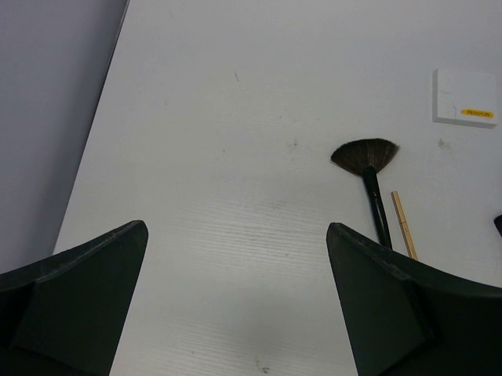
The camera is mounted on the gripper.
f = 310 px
how much do we shift the wrist sideways to center the fingers on the tan pencil
(in inches) No need to be exact.
Right 7 in
What's the sideways correction so the jaws line up with the black brush at column 363, row 157, in inches? No need to be exact.
Right 6 in
What depth would a depth sensor at the camera report for the black brush at column 363, row 157, in inches? No need to be exact.
15 in
What is the projected distance from the fingertips to the tan pencil along the approach direction, in inches? No need to be exact.
5 in
